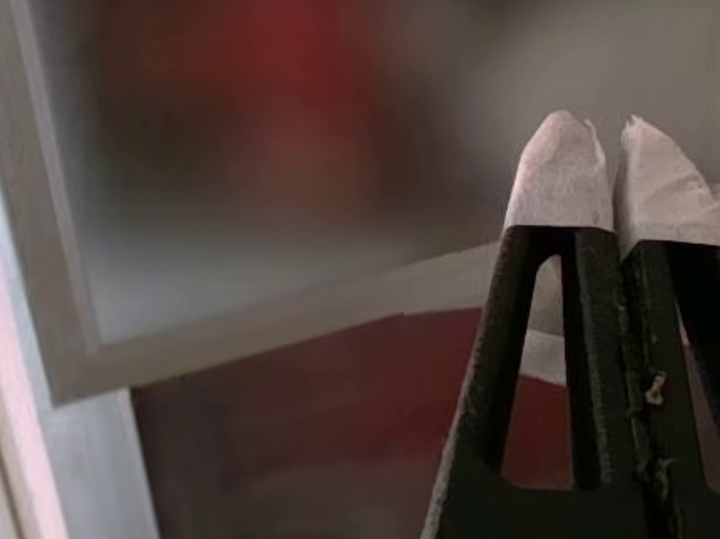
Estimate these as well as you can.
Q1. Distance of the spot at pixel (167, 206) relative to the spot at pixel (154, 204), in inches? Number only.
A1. 0.3

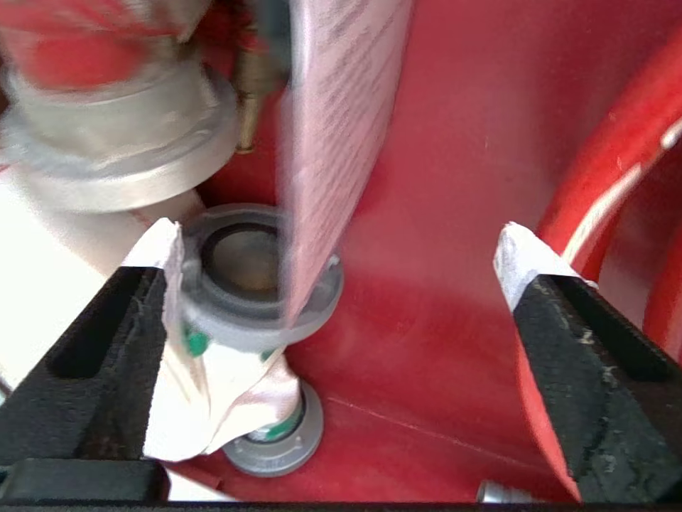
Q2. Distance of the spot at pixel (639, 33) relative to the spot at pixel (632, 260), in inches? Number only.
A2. 4.8

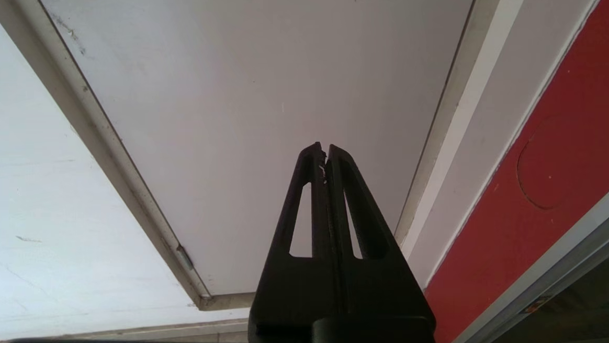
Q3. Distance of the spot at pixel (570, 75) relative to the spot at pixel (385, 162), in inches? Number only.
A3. 11.4

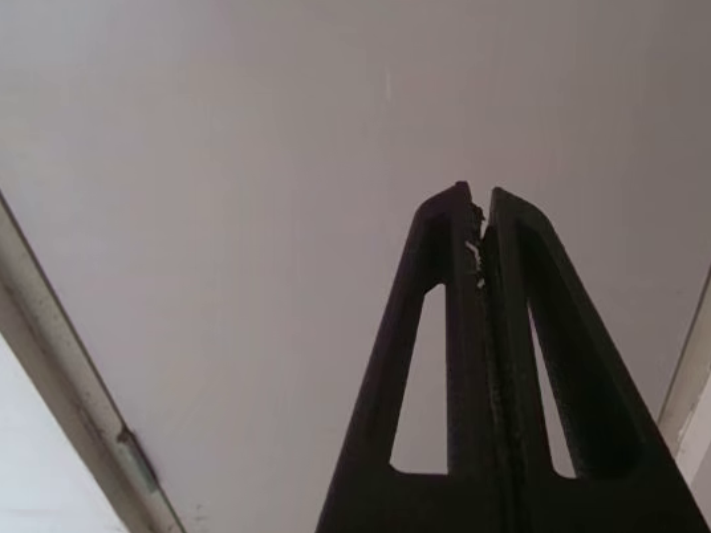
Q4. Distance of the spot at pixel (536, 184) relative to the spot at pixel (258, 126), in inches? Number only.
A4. 7.7

